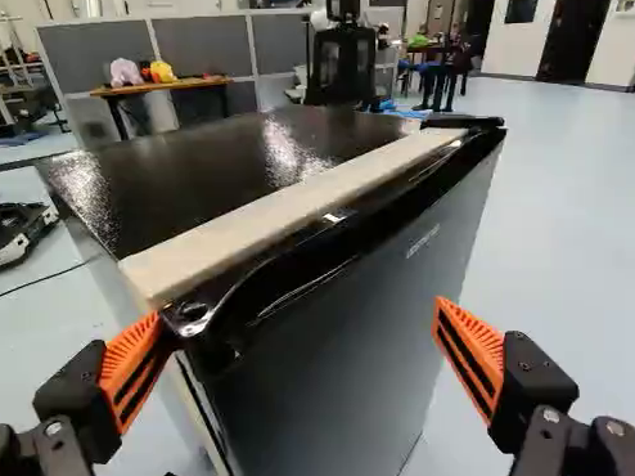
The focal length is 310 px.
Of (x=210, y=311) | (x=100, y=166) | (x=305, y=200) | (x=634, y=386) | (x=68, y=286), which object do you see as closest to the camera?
(x=210, y=311)

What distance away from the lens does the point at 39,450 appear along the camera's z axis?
0.304 ft

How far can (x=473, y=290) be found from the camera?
1.240 metres

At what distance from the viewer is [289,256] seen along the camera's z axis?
7.13 inches

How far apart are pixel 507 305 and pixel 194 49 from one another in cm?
290.0

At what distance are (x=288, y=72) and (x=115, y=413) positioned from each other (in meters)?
3.354

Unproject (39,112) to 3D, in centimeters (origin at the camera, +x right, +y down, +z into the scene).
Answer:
(-360.6, -162.6, 382.3)

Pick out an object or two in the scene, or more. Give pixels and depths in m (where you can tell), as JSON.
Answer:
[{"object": "pale strip", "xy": [283, 209], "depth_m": 0.215}, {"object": "fridge door", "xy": [336, 416]}]

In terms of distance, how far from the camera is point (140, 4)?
15.881ft

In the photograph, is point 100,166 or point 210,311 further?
point 100,166

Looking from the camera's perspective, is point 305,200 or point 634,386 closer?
point 305,200

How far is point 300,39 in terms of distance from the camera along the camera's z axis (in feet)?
9.521

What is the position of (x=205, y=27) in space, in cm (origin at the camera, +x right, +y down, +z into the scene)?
(-93.5, -174.6, 251.9)

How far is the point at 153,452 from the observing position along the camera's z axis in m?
0.771

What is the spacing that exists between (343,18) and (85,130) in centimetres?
238.7

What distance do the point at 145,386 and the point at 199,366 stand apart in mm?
23

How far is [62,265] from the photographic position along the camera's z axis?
1.501 m

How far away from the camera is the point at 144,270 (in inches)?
6.29
